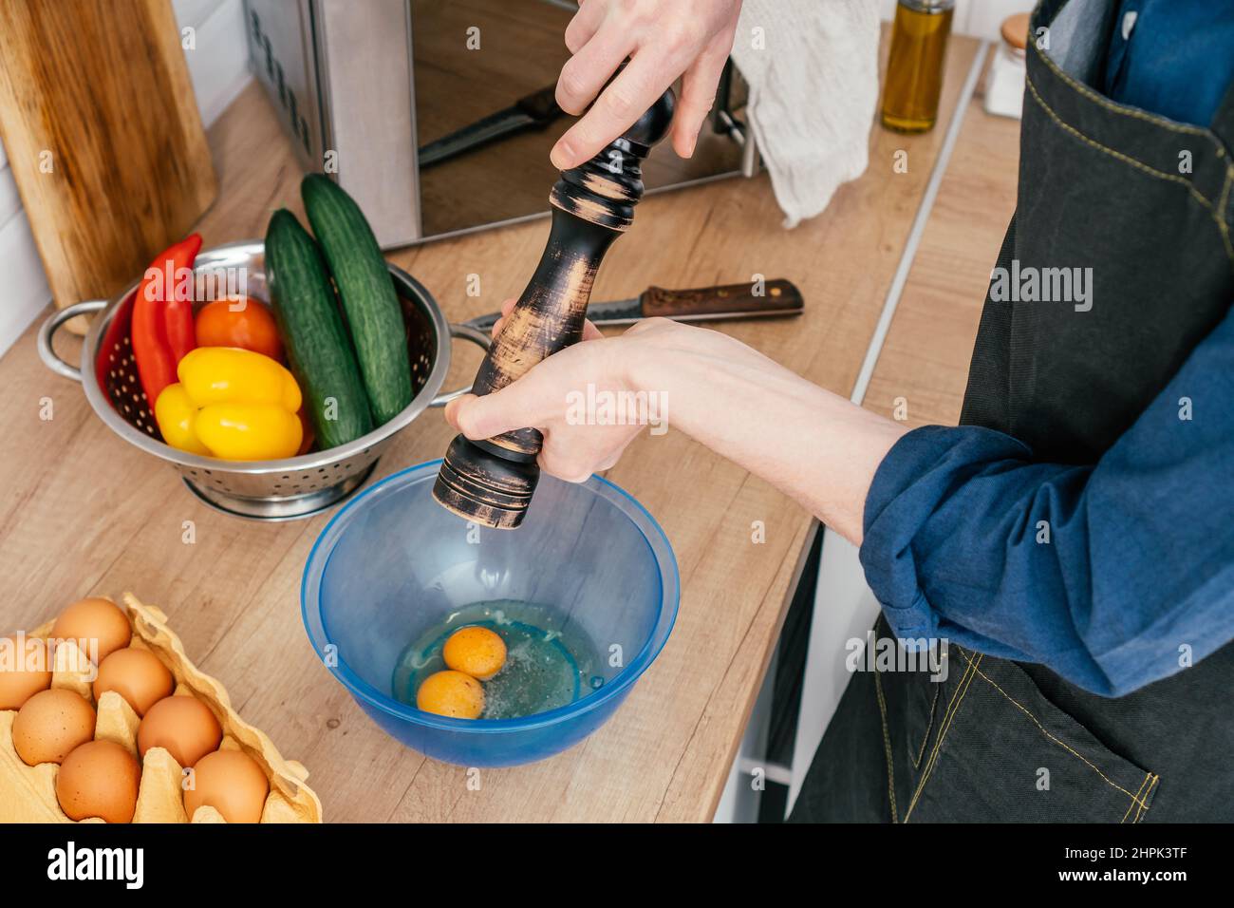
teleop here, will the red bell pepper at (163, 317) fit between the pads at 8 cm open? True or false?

true

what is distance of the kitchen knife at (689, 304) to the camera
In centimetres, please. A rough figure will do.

128 cm

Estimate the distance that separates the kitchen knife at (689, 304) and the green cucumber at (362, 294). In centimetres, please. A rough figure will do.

26 cm

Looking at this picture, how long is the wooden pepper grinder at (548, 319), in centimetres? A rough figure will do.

26 cm

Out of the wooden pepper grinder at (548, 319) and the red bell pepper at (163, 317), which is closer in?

the wooden pepper grinder

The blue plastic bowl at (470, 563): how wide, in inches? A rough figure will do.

9 in

